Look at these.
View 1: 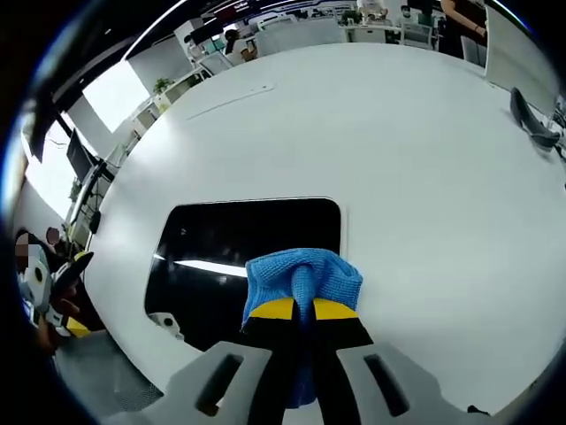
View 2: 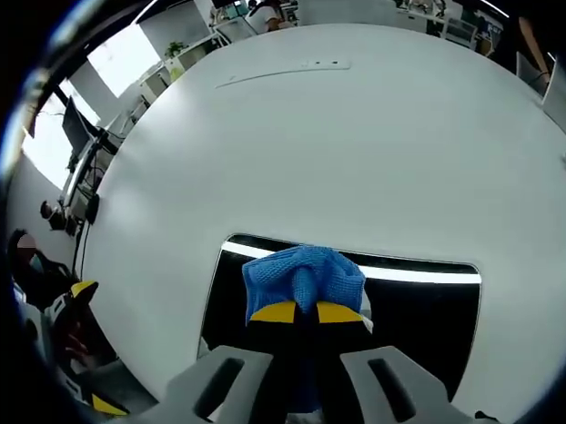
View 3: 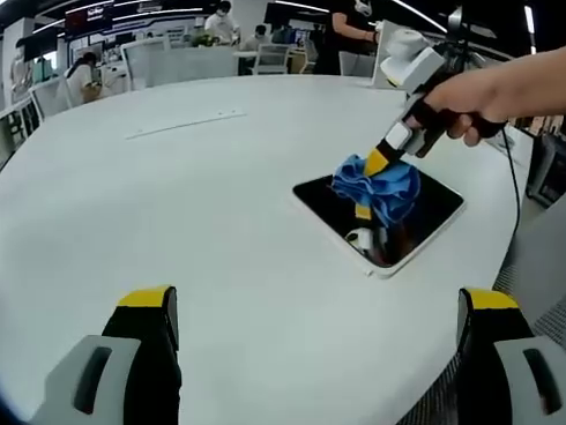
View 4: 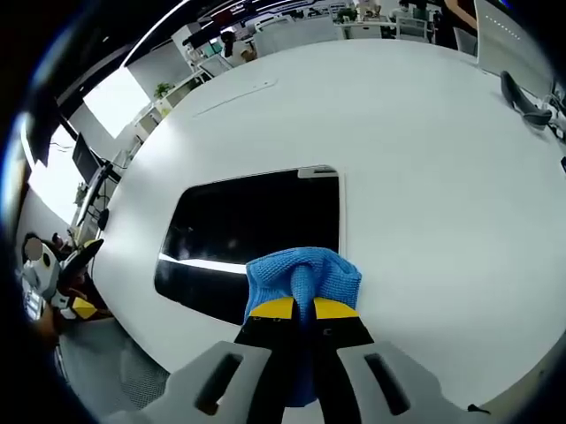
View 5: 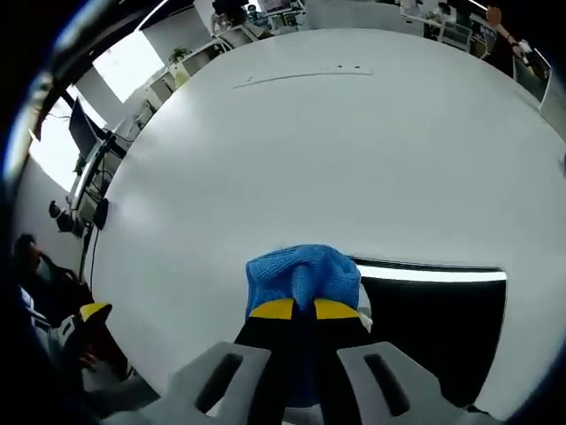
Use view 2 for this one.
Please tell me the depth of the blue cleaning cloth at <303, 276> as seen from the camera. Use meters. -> 0.106
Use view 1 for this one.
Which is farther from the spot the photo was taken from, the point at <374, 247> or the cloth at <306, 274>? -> point at <374, 247>
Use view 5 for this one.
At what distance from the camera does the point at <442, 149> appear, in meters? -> 0.152
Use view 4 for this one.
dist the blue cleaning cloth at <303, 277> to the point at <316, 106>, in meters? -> 0.271
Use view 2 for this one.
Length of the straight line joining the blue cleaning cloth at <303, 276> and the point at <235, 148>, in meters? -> 0.185
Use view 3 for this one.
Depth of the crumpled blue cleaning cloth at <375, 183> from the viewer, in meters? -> 0.299
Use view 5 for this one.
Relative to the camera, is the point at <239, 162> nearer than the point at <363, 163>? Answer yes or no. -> No.
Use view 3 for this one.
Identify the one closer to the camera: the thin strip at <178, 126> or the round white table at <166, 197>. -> round white table
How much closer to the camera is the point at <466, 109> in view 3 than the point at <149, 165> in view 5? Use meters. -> 0.107
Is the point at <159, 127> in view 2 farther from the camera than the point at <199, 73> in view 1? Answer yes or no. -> No.
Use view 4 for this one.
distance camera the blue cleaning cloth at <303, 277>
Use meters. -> 0.108
